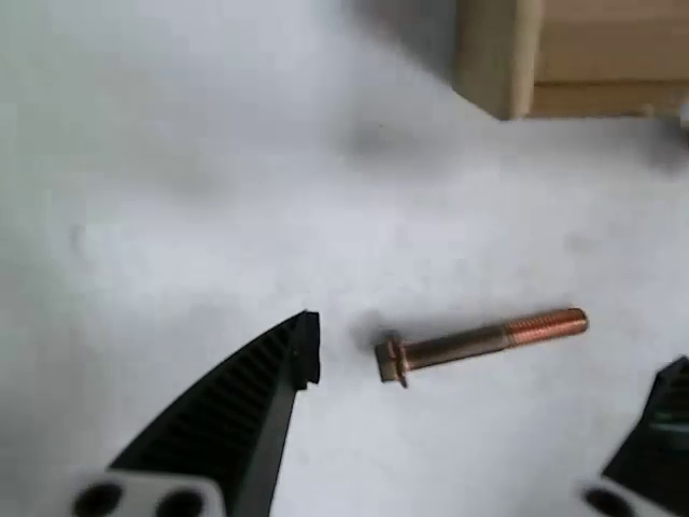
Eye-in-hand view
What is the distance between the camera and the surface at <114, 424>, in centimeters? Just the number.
20.5

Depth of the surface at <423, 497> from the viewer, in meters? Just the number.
0.217

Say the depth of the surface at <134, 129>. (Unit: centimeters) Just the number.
15.9

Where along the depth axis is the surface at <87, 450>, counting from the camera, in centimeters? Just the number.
21.0

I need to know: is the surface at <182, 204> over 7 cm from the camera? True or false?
true

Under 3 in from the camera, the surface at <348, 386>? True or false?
false

